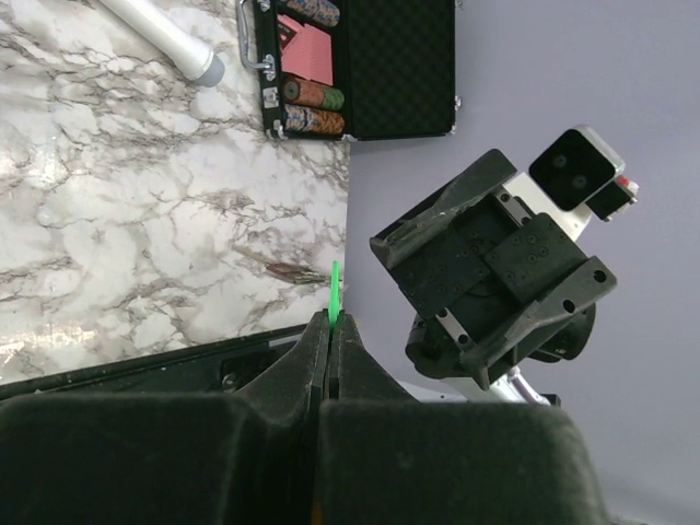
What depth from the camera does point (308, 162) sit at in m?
0.79

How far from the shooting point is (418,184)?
0.90m

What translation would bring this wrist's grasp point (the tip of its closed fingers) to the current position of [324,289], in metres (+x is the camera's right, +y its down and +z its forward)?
(-0.051, 0.025, 0.717)

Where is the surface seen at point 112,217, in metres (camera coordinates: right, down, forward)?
(-0.266, -0.056, 0.469)

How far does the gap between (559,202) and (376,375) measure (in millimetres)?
239

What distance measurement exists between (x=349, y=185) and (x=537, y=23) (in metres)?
0.48

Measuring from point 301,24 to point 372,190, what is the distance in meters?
0.36

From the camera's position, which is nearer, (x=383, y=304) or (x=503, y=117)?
(x=503, y=117)

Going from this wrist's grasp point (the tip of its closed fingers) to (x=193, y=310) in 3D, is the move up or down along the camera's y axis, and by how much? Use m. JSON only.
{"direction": "down", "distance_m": 0.038}

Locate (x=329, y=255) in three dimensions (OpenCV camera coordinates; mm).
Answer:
(-47, -25, 876)

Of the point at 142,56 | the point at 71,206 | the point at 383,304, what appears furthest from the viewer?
the point at 383,304

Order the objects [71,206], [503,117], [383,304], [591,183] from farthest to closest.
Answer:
[383,304]
[503,117]
[71,206]
[591,183]

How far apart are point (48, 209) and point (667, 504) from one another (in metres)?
0.96

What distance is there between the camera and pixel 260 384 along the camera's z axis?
8.5cm

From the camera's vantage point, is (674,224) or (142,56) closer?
(142,56)

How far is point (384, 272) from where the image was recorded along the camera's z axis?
0.94 meters

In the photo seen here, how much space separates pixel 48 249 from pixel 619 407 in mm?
855

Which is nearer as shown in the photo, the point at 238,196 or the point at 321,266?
the point at 238,196

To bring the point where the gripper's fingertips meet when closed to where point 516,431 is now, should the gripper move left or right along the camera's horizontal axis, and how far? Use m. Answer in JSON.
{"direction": "right", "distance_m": 0.019}

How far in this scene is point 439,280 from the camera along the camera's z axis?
0.867ft

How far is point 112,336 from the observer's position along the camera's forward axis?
47.7cm

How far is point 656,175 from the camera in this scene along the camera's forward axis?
70.0 cm

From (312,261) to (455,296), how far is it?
0.58m

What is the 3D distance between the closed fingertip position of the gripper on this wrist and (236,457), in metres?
0.11

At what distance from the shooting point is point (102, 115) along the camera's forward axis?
0.45 metres

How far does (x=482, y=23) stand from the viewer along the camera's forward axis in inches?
32.58

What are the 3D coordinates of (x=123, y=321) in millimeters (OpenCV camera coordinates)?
(-264, 61, 488)
